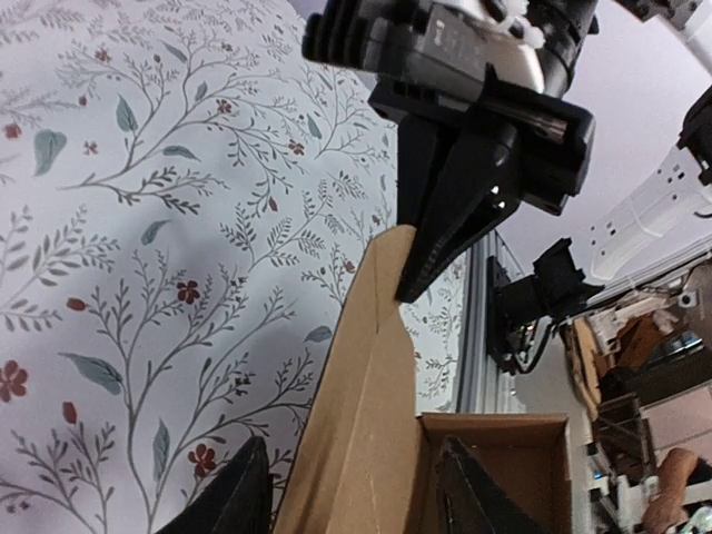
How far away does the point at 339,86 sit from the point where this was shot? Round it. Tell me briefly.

It's 18 in away.

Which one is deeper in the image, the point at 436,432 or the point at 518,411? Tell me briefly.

The point at 518,411 is the more distant one.

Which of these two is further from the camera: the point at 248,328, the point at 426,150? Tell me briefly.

The point at 248,328, it's more distant.

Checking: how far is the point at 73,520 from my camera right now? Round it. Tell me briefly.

Roughly 4 in.

